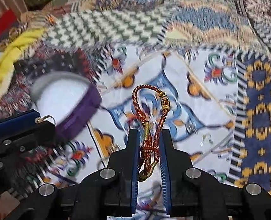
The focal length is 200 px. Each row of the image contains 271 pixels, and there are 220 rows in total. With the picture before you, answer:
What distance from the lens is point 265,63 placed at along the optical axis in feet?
0.682

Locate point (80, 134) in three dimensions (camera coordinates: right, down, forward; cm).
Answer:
(-6.8, 3.1, 23.6)

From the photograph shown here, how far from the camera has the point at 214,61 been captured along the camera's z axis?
0.752ft

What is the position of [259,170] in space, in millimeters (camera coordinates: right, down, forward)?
(102, 54, 135)

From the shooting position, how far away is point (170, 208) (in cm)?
7.0

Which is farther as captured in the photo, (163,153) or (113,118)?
(113,118)

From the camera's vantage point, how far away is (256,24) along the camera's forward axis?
365 mm

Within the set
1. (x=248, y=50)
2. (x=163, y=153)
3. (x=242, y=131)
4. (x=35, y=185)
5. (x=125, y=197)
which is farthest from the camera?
(x=248, y=50)

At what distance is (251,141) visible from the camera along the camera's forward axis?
164 mm

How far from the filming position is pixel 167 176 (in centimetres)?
8.3

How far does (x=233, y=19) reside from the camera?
34.3cm

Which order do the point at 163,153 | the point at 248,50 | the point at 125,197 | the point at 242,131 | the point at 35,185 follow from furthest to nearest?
the point at 248,50
the point at 35,185
the point at 242,131
the point at 163,153
the point at 125,197

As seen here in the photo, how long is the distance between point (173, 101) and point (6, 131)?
7.26 inches

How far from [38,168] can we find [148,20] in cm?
27.8

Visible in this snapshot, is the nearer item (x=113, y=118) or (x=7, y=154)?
(x=7, y=154)

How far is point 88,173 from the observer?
20.3cm

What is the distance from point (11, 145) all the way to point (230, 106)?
220 mm

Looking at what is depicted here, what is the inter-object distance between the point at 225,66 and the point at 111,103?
15.5cm

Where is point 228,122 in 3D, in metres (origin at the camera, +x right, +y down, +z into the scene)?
(0.101, 0.015, 0.197)

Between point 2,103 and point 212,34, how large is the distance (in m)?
0.367

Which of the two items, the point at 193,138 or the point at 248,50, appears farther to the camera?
the point at 248,50

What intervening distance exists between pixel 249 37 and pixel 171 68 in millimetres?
178

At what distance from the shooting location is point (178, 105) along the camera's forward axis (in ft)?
0.746
